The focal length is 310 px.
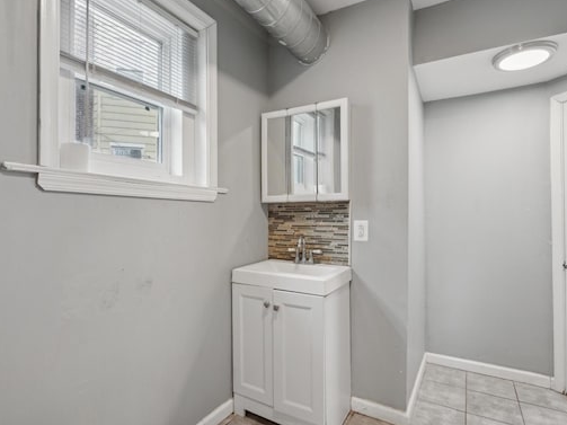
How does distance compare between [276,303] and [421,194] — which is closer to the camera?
[276,303]

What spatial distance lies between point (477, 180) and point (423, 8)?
1.36 metres

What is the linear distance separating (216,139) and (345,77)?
96 cm

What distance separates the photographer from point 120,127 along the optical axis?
1540mm

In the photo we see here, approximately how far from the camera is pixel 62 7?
1.29 metres

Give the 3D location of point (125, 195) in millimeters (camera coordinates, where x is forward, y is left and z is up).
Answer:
(1428, 707, 76)

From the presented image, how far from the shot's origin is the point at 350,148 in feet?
6.75

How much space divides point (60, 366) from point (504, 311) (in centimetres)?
283

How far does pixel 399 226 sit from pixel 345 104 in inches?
33.8

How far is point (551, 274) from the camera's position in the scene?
2197 millimetres

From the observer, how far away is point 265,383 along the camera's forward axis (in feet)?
6.03

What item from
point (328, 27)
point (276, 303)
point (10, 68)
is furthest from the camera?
point (328, 27)

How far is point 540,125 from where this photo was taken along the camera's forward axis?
2256 millimetres

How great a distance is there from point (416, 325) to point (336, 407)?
84 cm

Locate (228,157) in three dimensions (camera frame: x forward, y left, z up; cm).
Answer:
(201, 35, 35)

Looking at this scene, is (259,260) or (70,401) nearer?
(70,401)

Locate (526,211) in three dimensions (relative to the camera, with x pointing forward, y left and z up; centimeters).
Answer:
(230, -186, 1)

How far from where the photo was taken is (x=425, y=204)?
2.68m

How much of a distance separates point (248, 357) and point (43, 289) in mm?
1170

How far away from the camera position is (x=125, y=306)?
4.70ft

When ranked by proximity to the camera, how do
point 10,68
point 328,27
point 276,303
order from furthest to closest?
point 328,27
point 276,303
point 10,68

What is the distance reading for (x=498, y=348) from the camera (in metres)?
2.37

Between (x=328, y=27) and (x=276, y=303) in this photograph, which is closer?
(x=276, y=303)
